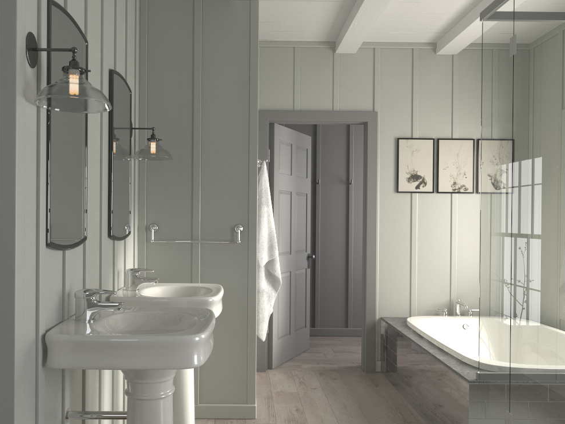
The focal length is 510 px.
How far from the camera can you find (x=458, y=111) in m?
4.42

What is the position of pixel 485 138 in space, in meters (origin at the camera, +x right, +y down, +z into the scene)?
(1.02, -0.37, 2.65)

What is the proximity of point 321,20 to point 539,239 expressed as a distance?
244 centimetres

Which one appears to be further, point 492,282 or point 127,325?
point 492,282

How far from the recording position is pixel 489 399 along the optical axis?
101 inches

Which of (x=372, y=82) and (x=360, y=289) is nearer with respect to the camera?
(x=372, y=82)

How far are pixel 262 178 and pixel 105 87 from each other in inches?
51.0

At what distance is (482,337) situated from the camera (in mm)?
2648

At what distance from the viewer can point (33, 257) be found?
1577mm

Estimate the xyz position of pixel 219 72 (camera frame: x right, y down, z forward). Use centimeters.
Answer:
(-40, -89, 325)

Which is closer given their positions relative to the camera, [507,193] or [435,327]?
[507,193]

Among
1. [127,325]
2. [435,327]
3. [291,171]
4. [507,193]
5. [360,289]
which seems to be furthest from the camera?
[360,289]

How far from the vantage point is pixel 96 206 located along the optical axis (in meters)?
2.28

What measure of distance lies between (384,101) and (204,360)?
324 cm

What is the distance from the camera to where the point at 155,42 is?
3226mm

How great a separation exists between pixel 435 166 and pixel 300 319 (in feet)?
6.08

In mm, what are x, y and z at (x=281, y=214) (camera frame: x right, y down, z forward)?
(-10, 26, 4473)

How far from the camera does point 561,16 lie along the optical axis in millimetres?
2050

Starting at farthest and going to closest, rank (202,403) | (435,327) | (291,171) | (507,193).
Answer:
(291,171) > (435,327) > (202,403) > (507,193)

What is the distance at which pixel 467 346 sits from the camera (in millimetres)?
4082

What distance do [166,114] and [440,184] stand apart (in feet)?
7.89

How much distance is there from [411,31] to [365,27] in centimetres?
57

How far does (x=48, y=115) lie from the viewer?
1.65 meters
